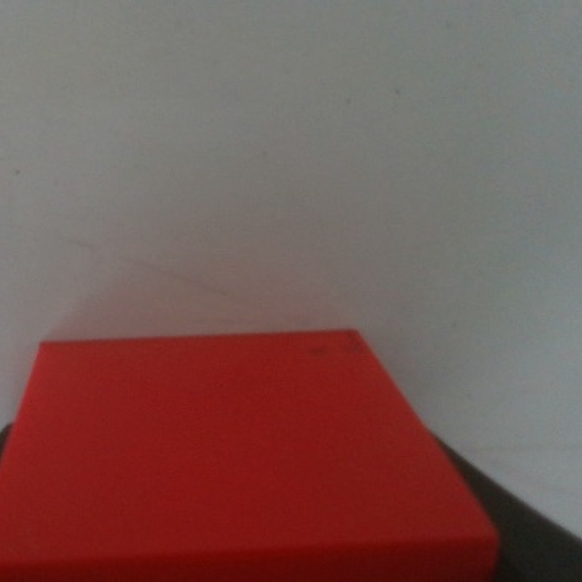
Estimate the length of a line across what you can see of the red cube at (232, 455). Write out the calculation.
Actual size ≈ 5.6 cm
Opposite edges: (2, 455), (445, 455)
Size in the image = 445 − 2 = 443 px
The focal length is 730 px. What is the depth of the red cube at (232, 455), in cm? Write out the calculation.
Distance = focal length × actual size / size in the image = 730 × 5.6 / 443 = 9.2 cm
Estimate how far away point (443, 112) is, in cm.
11.1
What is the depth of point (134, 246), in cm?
11.5
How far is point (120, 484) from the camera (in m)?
0.083
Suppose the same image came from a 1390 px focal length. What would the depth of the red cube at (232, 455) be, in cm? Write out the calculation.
Distance = focal length × actual size / size in the image = 1390 × 5.6 / 443 = 17.6 cm
